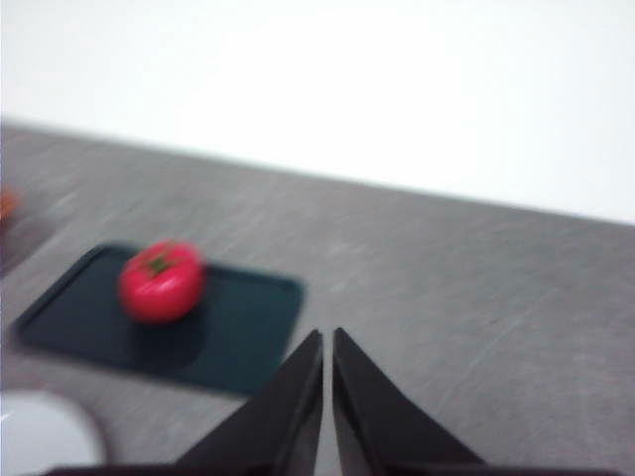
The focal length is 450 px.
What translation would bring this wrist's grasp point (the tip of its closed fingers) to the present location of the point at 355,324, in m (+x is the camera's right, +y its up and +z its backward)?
(0.032, -0.068, -0.371)

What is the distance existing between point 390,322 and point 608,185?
45.8cm

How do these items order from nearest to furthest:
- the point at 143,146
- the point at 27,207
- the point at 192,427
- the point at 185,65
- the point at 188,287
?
1. the point at 192,427
2. the point at 188,287
3. the point at 27,207
4. the point at 185,65
5. the point at 143,146

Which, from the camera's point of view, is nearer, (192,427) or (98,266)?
(192,427)

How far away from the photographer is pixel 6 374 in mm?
406

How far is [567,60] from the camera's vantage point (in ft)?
2.034

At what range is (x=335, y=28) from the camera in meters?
0.654

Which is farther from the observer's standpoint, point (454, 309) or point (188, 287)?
point (454, 309)

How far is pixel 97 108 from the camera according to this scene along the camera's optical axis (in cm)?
78.9

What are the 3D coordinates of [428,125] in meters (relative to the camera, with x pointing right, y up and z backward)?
(0.162, 0.176, -0.708)

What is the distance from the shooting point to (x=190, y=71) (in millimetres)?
728

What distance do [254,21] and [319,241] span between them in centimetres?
34.5

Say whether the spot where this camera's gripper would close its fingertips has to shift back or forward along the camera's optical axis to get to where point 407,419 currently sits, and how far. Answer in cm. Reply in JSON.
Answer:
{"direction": "back", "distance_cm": 4.6}

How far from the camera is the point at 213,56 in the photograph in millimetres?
707

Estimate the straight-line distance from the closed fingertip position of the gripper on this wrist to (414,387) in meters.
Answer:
0.342

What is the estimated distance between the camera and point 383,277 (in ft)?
1.857

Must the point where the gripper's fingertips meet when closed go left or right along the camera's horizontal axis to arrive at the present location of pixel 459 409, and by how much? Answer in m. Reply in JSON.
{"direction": "right", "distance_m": 0.124}

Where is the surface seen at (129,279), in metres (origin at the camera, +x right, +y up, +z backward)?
(-0.190, -0.041, -0.435)

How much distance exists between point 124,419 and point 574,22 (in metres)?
0.697

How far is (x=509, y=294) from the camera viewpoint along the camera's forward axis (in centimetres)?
56.1

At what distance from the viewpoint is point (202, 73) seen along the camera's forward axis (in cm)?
72.5

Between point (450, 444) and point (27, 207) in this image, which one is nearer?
point (450, 444)

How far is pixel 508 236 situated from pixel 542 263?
0.068 m

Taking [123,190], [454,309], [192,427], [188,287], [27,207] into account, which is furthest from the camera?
[123,190]

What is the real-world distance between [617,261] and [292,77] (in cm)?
55.1

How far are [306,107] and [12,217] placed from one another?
0.447 metres

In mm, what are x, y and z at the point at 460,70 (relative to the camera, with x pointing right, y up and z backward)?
(197, 242, -656)
